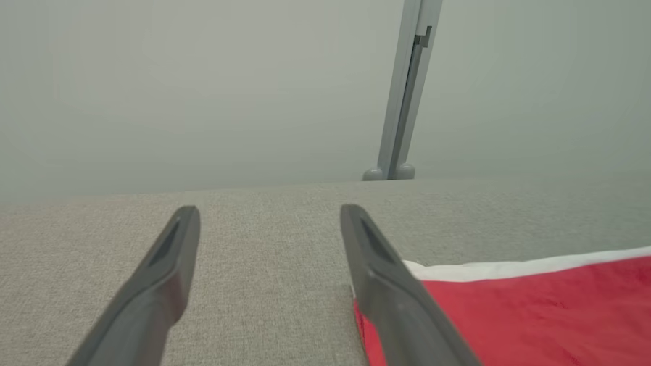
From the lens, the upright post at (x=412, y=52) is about 659mm away.
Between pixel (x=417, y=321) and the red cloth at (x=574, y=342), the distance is 196mm.
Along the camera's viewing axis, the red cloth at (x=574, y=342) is 211mm out.
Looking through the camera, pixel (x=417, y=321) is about 70mm away.
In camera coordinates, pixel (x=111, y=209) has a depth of 331mm.
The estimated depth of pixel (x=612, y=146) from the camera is 857mm.
